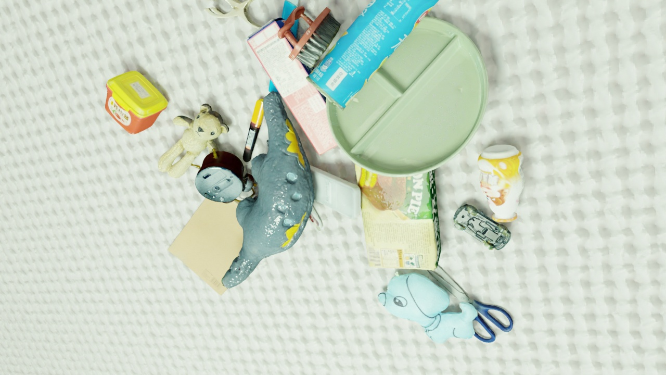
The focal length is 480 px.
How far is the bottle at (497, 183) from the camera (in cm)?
69.5
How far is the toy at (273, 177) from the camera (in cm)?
79.6
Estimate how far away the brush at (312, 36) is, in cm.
66.9
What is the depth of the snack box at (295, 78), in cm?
73.6
